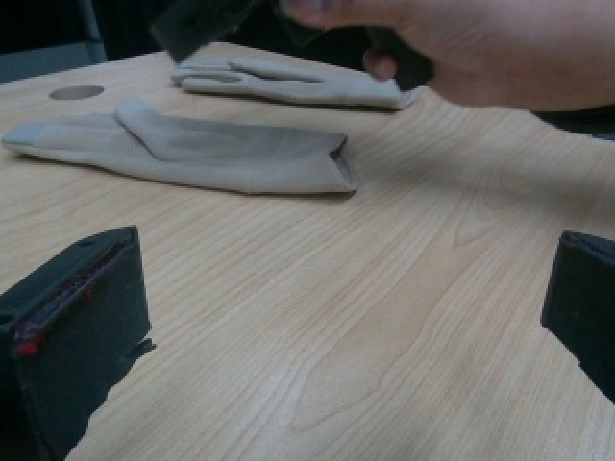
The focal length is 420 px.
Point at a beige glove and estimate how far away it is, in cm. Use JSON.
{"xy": [246, 158], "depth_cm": 26.8}
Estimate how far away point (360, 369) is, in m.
0.154
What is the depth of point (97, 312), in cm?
7.3
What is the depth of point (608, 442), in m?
0.133
